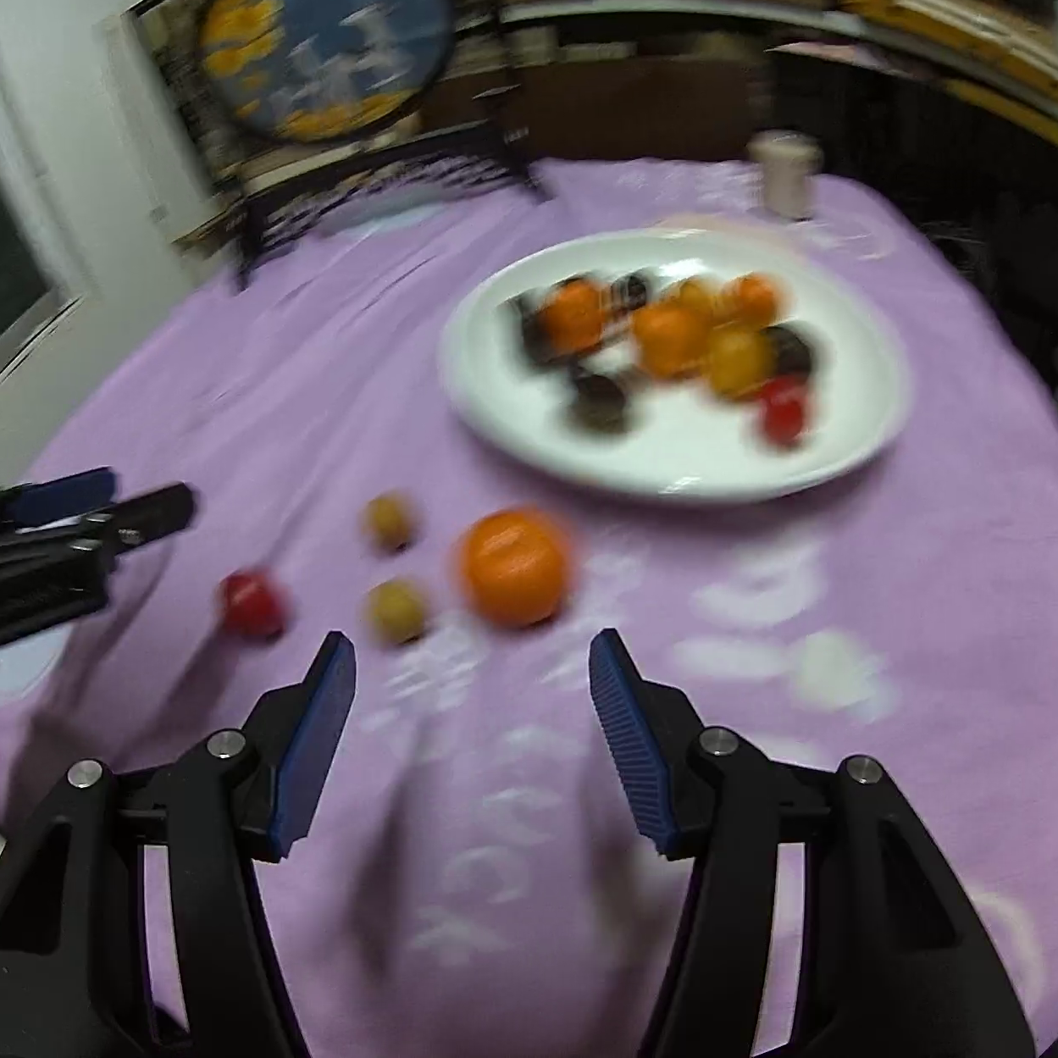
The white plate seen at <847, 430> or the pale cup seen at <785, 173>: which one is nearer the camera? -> The white plate
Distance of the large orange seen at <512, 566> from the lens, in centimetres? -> 18.0 centimetres
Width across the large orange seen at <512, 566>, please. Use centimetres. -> 4.2 centimetres
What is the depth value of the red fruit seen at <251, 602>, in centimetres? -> 20.7 centimetres
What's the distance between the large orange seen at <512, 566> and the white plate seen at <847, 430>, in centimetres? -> 17.5 centimetres
